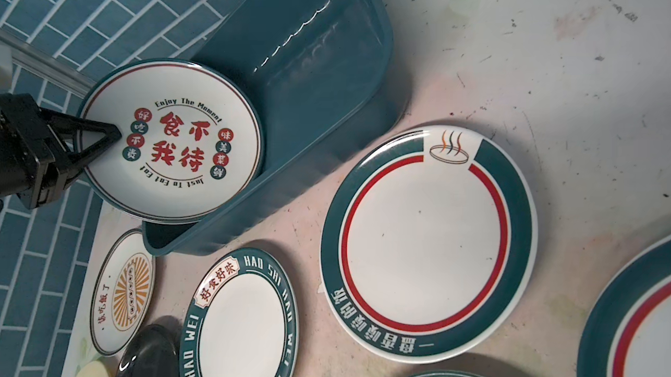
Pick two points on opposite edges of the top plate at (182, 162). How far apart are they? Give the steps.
True span ≈ 17.9 cm
Edge pixels: (163, 60), (181, 223)
Apparent span = √((181 - 163)² + (223 - 60)²) = 164 px
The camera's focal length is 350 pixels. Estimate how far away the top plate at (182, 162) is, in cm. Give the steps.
Distance from the camera = focal length · true span / apparent span = 350 · 17.9 / 164 = 38.2 cm
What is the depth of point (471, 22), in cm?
32.6
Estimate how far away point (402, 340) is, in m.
0.276
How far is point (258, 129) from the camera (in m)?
0.437
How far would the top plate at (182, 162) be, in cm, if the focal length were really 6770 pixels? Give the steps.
Distance from the camera = focal length · true span / apparent span = 6770 · 17.9 / 164 = 738.9 cm
